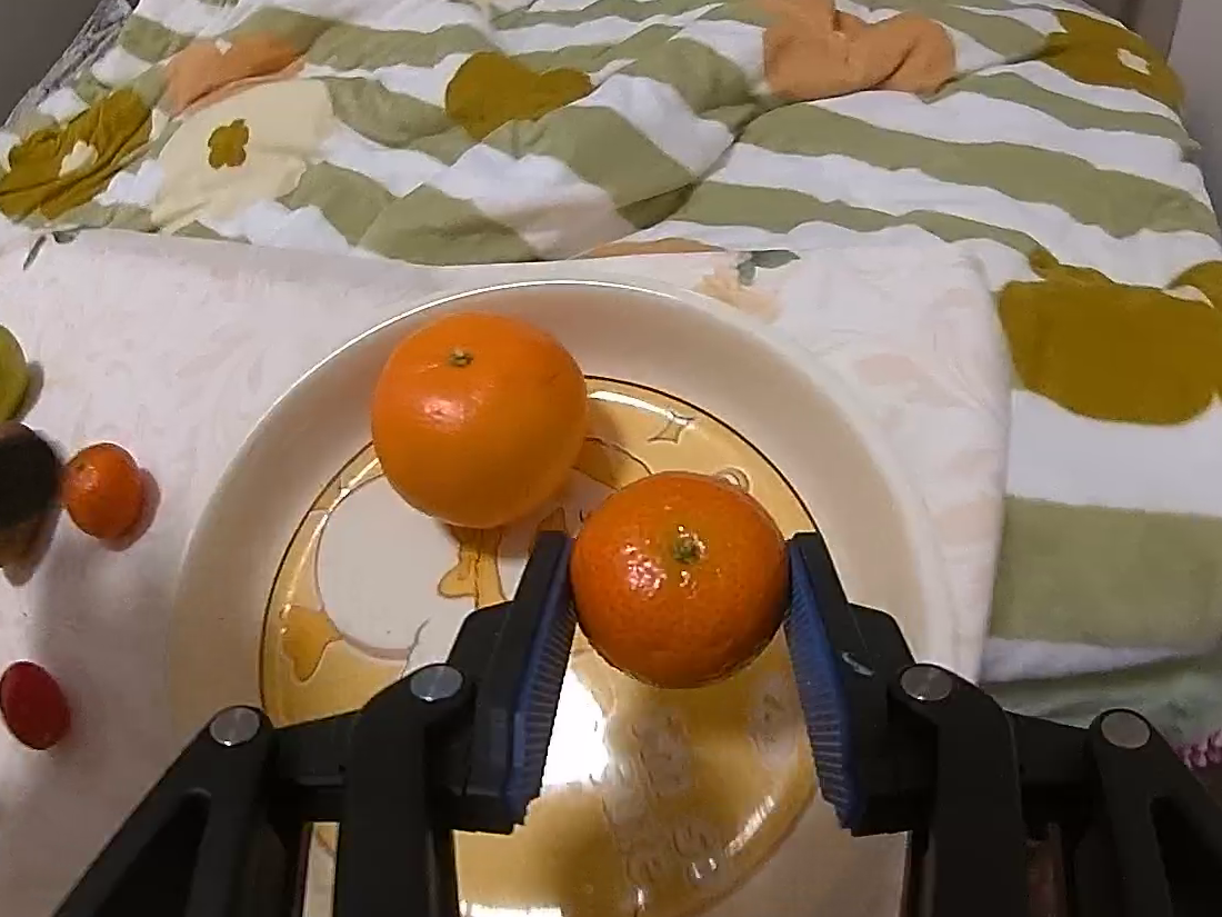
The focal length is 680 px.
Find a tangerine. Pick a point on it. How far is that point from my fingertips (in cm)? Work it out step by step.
Where the fingertips would meet: pixel (680, 570), depth ≈ 12.9 cm
Tangerine: pixel (675, 567), depth ≈ 10.0 cm
Forward = object depth - fingertip depth = 10.0 - 12.9 = -2.9 cm
Right of the fingertips ≈ -0.1 cm
Down from the fingertips ≈ -0.9 cm
Total distance = sqrt(forward^2 + right^2 + down^2) = sqrt((-2.9)^2 + (-0.1)^2 + (-0.9)^2) = 3.0 cm
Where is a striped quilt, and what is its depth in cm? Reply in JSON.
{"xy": [564, 76], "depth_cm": 64.5}
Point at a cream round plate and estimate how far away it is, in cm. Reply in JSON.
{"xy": [675, 868], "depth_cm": 12.7}
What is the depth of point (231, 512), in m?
0.17
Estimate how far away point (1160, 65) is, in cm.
67.1
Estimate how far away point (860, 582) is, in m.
0.15
